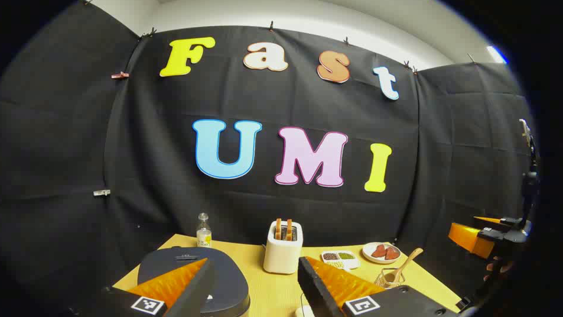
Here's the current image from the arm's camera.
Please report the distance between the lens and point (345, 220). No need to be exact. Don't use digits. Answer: Ninety-two centimetres
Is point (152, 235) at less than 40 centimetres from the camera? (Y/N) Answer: N
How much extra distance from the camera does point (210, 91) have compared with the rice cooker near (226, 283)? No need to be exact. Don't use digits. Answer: Fifty-nine centimetres
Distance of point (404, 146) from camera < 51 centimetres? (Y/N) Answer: N
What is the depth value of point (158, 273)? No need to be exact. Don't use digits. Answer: Twenty-five centimetres
